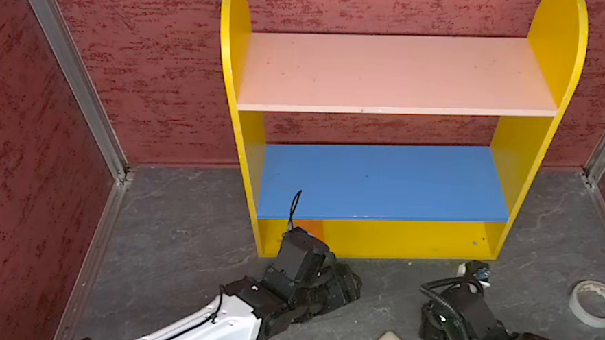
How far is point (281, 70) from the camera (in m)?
0.815
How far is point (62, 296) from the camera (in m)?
1.032
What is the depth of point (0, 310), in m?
0.835
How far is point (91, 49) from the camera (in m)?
1.026
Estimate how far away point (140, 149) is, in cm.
123.5
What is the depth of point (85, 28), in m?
0.987
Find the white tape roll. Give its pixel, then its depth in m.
(592, 304), 1.001 m
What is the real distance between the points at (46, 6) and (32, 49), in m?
0.083
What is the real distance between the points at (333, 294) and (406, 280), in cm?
30.5
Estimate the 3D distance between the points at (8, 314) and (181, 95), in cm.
55.2
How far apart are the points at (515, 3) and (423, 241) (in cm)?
50.3
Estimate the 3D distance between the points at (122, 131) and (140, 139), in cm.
4.4
